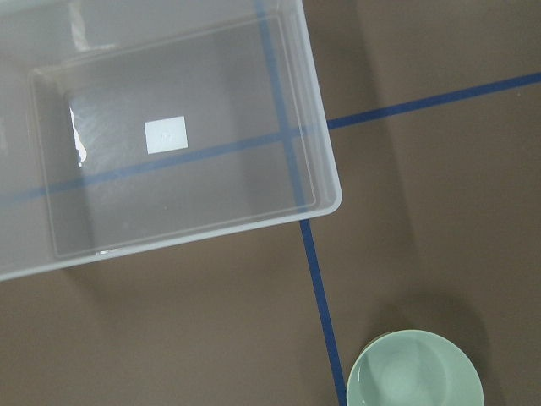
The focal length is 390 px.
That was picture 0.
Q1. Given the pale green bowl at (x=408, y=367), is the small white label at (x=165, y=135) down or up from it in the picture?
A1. up

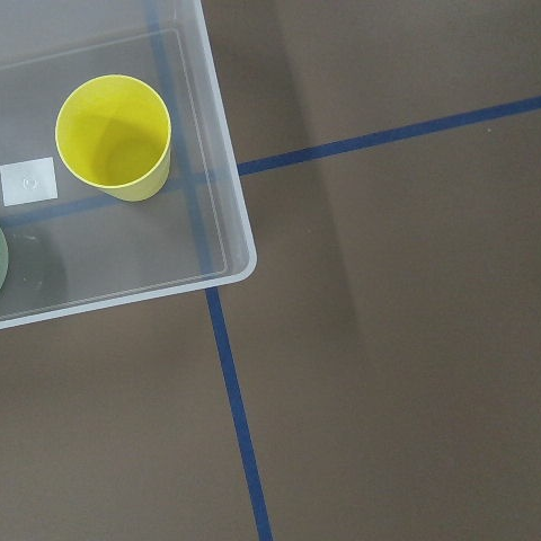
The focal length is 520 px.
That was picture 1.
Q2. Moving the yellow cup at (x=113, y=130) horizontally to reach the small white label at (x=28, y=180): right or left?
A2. left

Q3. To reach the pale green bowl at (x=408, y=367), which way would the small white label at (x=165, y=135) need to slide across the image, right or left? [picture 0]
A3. right

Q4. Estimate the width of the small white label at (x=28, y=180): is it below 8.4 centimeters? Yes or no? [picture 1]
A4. Yes.

